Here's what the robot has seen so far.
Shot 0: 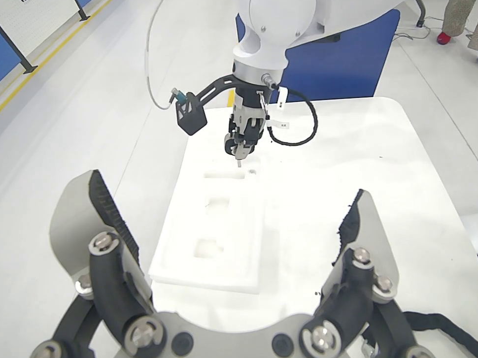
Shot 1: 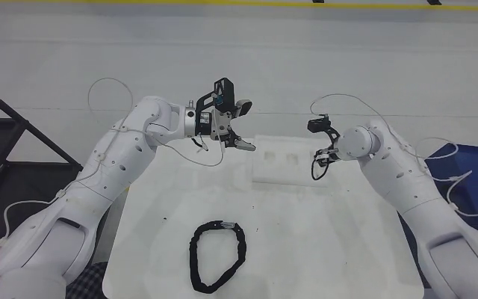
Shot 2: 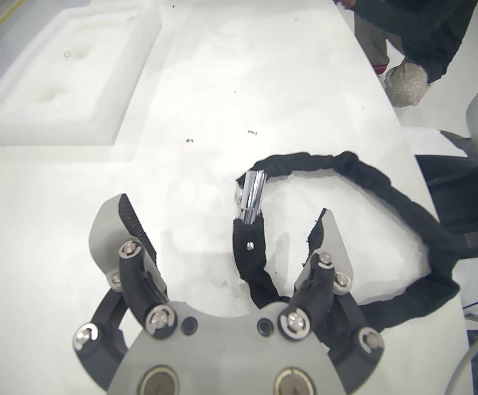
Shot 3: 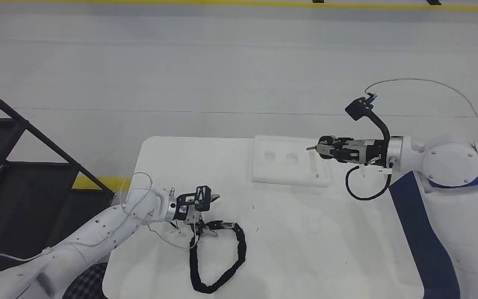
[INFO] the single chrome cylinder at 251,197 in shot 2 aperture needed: 1.7 centimetres
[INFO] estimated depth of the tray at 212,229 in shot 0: 46.5 centimetres
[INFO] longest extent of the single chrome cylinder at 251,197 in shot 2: 4.6 centimetres
